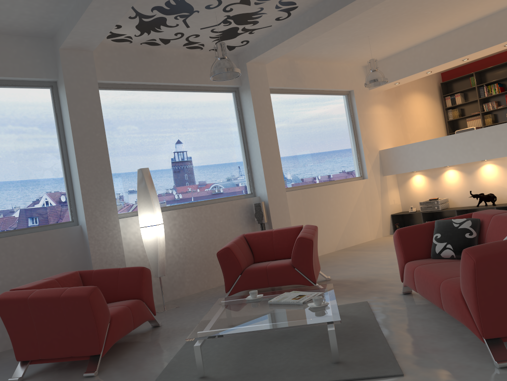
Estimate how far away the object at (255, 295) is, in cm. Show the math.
Opposite edges: (245, 298), (263, 295)
Physical size ≈ 16.6 cm
Size in pixels = sqrt((263 - 245)^2 + (298 - 295)^2) = 18 px
Focal length ≈ 440 px
Distance = focal length * physical size / size in pixels = 440 * 16.6 / 18 = 405.8 cm
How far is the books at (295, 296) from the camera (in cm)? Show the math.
Opposite edges: (268, 302), (322, 293)
Physical size ≈ 46.2 cm
Size in pixels = sqrt((322 - 268)^2 + (302 - 293)^2) = 55 px
Distance = focal length * physical size / size in pixels = 440 * 46.2 / 55 = 369.6 cm
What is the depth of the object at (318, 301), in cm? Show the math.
Opposite edges: (308, 306), (329, 302)
Physical size ≈ 16.5 cm
Size in pixels = sqrt((329 - 308)^2 + (306 - 302)^2) = 21 px
Distance = focal length * physical size / size in pixels = 440 * 16.5 / 21 = 345.7 cm
